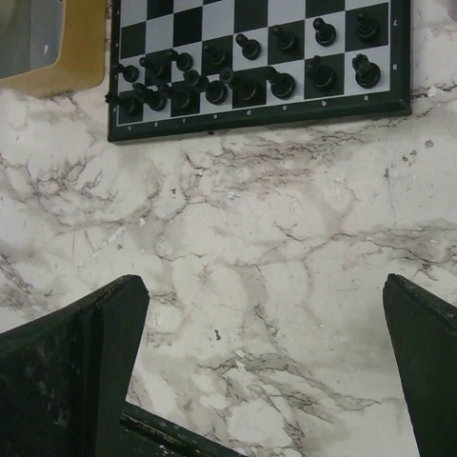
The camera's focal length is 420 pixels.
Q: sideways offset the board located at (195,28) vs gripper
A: To line the gripper up with the board located at (195,28), it needs to move 66 mm left.
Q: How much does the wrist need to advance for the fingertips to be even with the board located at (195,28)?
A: The axial distance from the jaws to the board located at (195,28) is 285 mm.
